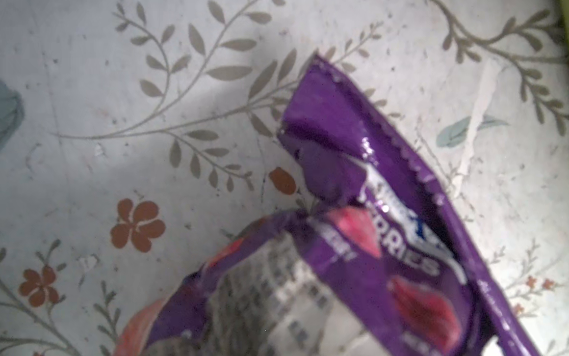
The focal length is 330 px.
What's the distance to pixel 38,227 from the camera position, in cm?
roughly 10cm

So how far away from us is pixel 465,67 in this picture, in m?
roughly 0.11m

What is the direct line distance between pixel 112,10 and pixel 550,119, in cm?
roughly 14cm

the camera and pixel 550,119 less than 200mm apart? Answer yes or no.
yes

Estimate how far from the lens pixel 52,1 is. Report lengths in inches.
roughly 4in

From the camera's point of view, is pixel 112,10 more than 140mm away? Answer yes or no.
no

